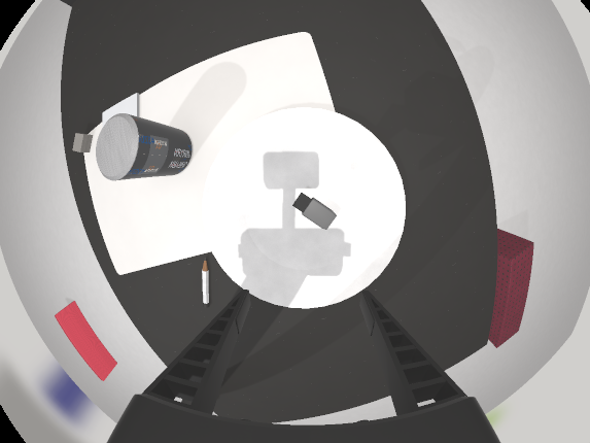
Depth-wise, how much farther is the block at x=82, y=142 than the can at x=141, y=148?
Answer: Close to 8.0 cm.
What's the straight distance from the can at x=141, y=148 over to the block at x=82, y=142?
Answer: Close to 25.6 cm.
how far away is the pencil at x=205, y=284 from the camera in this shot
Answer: Close to 30.4 cm.
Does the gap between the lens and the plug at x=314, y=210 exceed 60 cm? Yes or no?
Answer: No.
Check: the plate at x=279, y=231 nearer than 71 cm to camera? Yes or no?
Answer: Yes.
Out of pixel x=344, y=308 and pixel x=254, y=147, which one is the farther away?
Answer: Pixel x=344, y=308 is the farther one.
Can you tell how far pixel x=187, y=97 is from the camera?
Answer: 25.4 cm, roughly.
